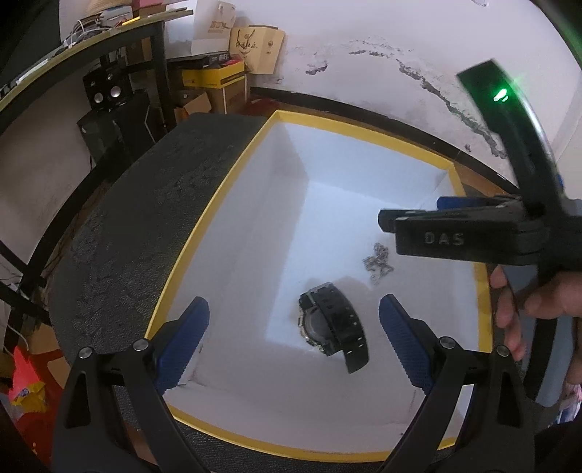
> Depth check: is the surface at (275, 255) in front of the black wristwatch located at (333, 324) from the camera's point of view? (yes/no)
No
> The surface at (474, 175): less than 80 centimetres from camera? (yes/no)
No
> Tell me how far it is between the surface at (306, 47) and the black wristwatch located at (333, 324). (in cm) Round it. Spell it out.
One hundred fifty-seven centimetres
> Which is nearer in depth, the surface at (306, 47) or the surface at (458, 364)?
The surface at (458, 364)
